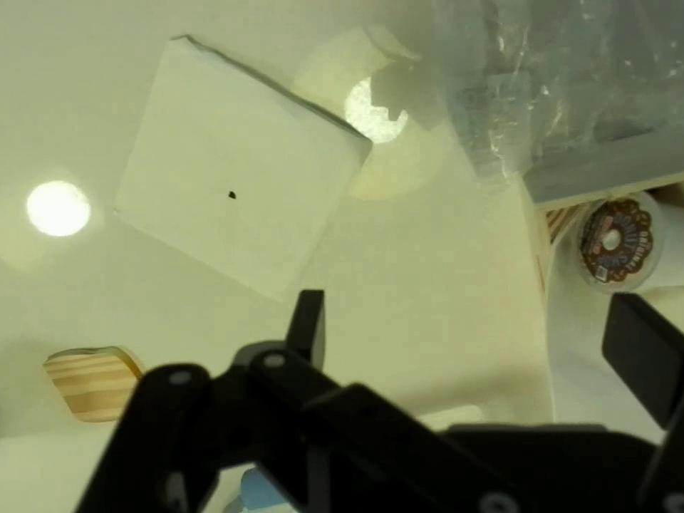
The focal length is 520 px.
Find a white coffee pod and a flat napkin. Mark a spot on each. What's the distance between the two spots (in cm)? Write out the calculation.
White coffee pod: pixel (618, 242), depth ≈ 23.2 cm
Flat napkin: pixel (241, 164), depth ≈ 30.4 cm
Gap across the image ≈ 19.1 cm
Depth gap = 30.4 - 23.2 = 7.2 cm
Total distance = sqrt(gap across the image^2 + depth gap^2) = sqrt(19.1^2 + 7.2^2) = 20.4 cm
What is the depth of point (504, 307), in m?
0.331
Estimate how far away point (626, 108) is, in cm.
26.2
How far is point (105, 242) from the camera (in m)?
0.344
